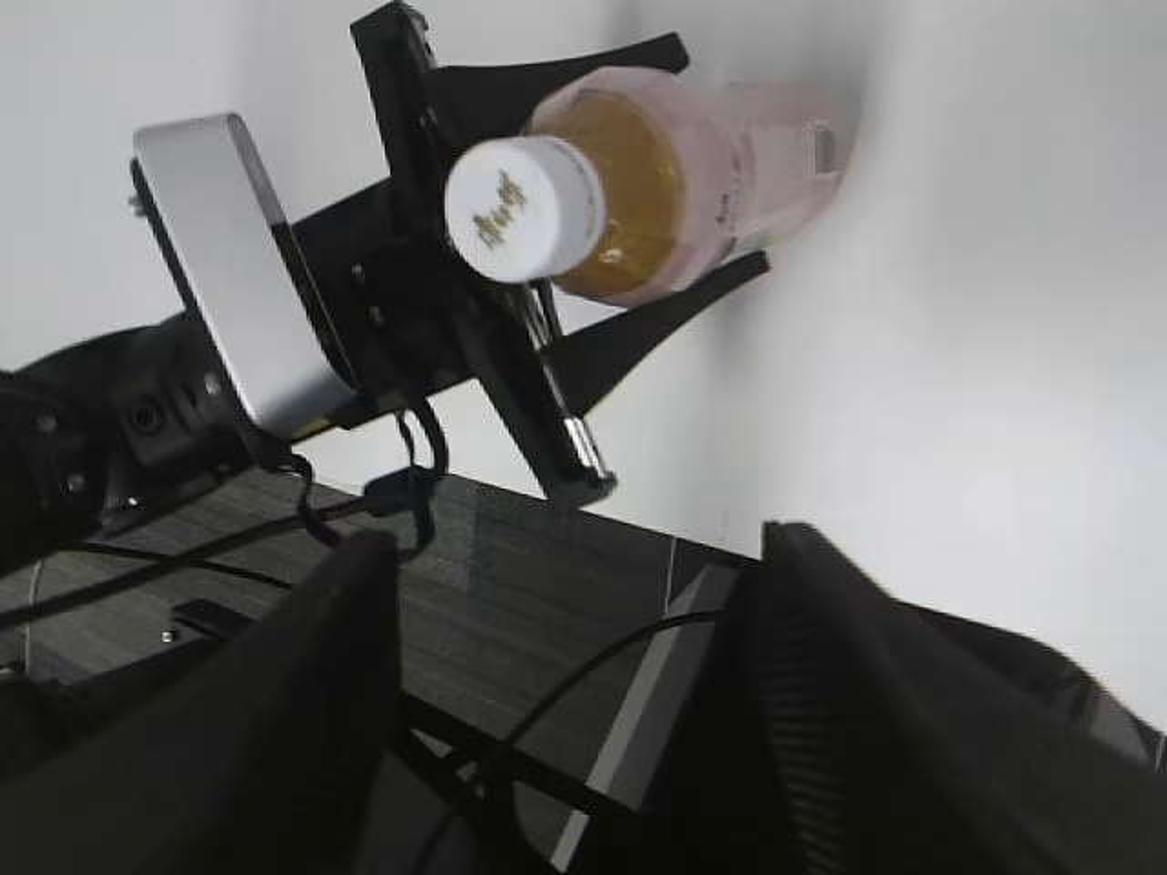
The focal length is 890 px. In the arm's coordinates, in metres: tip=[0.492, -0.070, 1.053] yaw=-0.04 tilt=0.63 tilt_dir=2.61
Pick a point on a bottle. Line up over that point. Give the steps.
Bottle: at (642, 177)
Where the gripper would land: (949, 381)
Offset right in the image: about -0.038 m
Offset up in the image: about 0.064 m
Image right, in the arm's axes = (cos(yaw), sin(yaw)) = (cos(-0.04), sin(-0.04)) = (0.999, -0.040)
Image up, in the arm's axes = (-sin(yaw), cos(yaw)) = (0.040, 0.999)
Move = offset right * image right + offset up * image up = -0.038 * (0.999, -0.040) + 0.064 * (0.040, 0.999) = (-0.035, 0.065) m
Target = tip + move = (0.492, -0.070) + (-0.035, 0.065) = (0.457, -0.005) m
Length of the move = sqrt((-0.035)^2 + 0.065^2) = 0.074 m
Already lined up (within 0.02 m)? 0.074 >= 0.02, so no
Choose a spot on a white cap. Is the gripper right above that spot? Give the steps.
White cap: at (524, 195)
Where the gripper would land: (949, 381)
Offset right in the image: about -0.046 m
Offset up in the image: about 0.058 m
Image right, in the arm's axes = (cos(yaw), sin(yaw)) = (cos(-0.04), sin(-0.04)) = (0.999, -0.040)
Image up, in the arm's axes = (-sin(yaw), cos(yaw)) = (0.040, 0.999)
Move = offset right * image right + offset up * image up = -0.046 * (0.999, -0.040) + 0.058 * (0.040, 0.999) = (-0.044, 0.060) m
Target = tip + move = (0.492, -0.070) + (-0.044, 0.060) = (0.448, -0.010) m
Length of the move = sqrt((-0.044)^2 + 0.060^2) = 0.074 m
Lined up (within 0.02 m)? 0.074 >= 0.02, so no
